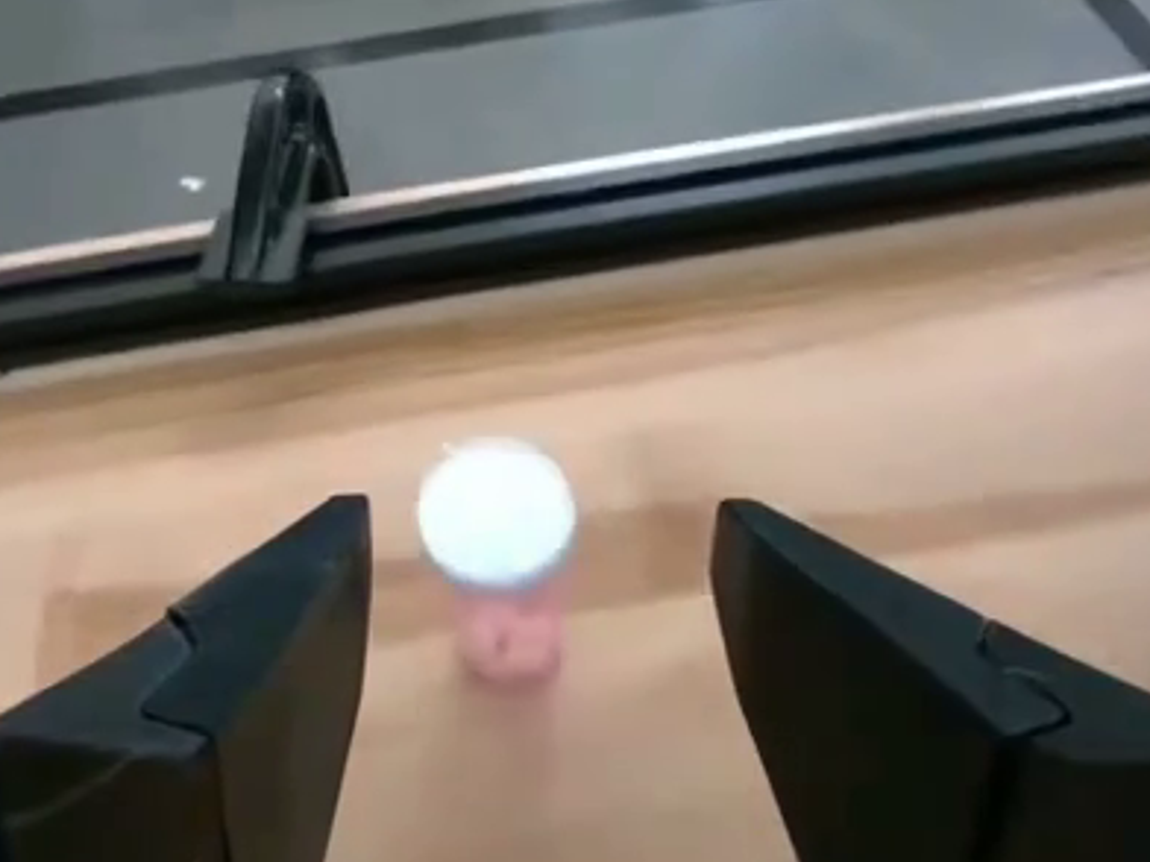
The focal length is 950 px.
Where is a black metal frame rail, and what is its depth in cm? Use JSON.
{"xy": [705, 162], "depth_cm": 26.2}
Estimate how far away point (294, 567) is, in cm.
8.3
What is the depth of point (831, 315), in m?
0.25
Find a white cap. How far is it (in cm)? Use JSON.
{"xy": [497, 549], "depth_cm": 14.9}
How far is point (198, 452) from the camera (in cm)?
23.5
